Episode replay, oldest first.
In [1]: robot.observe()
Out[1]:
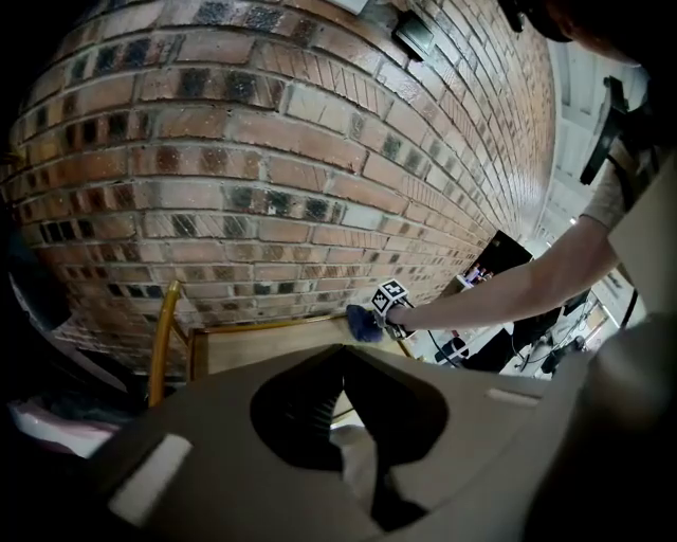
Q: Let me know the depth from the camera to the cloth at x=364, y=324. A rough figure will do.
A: Depth: 513 mm.
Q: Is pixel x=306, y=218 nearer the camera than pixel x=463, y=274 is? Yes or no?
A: yes
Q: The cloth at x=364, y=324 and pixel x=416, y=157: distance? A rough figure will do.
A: Somewhere around 503 mm.
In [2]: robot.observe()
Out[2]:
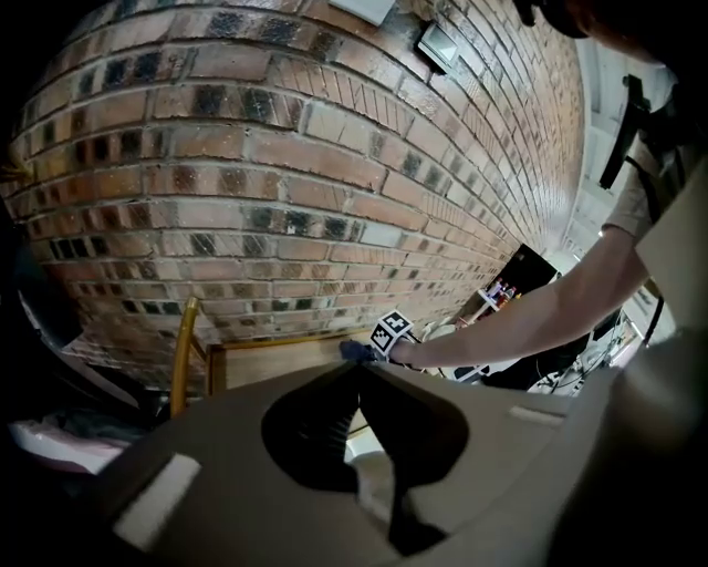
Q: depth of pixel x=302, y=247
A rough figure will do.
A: Its depth is about 340 mm.
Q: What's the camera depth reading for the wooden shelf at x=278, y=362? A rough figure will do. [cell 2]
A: Close to 394 mm.
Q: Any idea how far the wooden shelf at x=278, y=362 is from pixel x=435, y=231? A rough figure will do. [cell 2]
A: Just about 586 mm.
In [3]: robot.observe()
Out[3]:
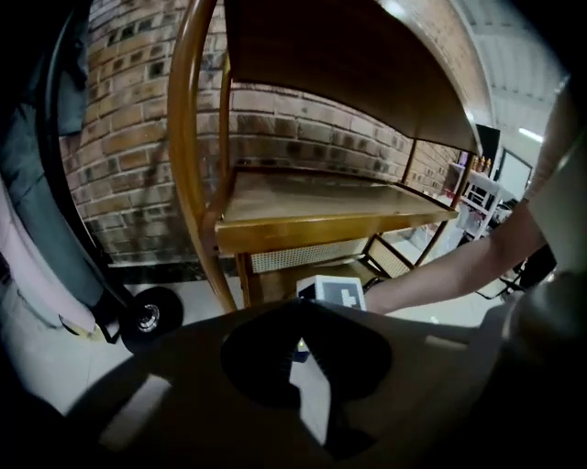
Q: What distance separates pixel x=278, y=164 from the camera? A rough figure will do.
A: I'd say 385 mm.
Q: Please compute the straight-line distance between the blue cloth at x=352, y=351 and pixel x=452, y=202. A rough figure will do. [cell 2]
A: That's roughly 531 mm.
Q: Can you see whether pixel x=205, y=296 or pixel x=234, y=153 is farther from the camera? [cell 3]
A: It's pixel x=205, y=296.
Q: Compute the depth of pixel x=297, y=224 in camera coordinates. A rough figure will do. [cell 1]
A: Depth: 328 mm.
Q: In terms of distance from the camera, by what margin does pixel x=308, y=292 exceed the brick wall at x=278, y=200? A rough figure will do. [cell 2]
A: Pixel x=308, y=292 sits 187 mm further back.
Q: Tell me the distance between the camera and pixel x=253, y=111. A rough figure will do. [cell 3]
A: It's roughly 276 mm from the lens.
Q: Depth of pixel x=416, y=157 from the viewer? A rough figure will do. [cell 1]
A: About 319 mm from the camera.
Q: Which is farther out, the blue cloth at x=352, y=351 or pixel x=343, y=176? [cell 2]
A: The blue cloth at x=352, y=351 is the farther one.
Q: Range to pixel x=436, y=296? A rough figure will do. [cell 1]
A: Maybe 1272 mm.
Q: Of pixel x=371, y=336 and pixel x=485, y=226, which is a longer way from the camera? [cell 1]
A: My answer is pixel x=485, y=226.
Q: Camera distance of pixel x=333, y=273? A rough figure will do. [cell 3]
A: About 603 mm.
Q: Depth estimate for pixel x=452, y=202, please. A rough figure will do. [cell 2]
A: Somewhere near 419 mm.
